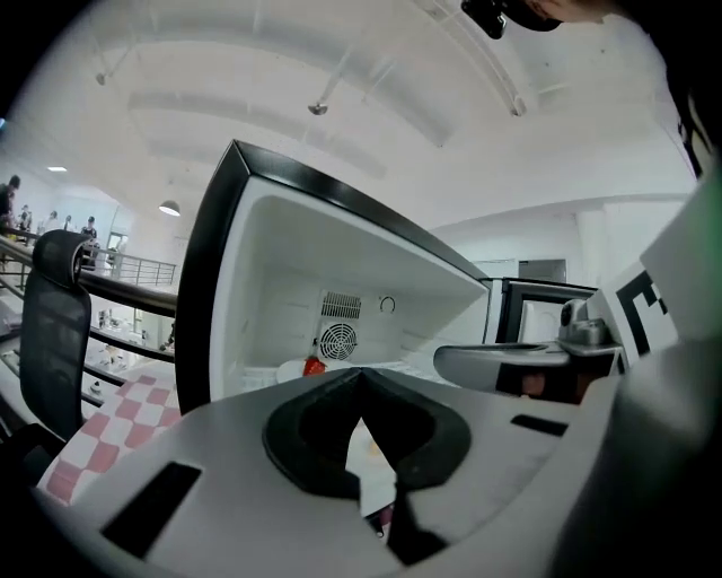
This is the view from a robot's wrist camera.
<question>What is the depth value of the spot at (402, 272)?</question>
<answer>about 8.6 in</answer>
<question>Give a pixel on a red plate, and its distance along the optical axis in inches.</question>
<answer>no red plate visible</answer>
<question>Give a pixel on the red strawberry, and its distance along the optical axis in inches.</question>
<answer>(313, 365), 9.5 in</answer>
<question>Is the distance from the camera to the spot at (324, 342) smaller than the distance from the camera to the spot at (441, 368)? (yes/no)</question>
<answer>no</answer>
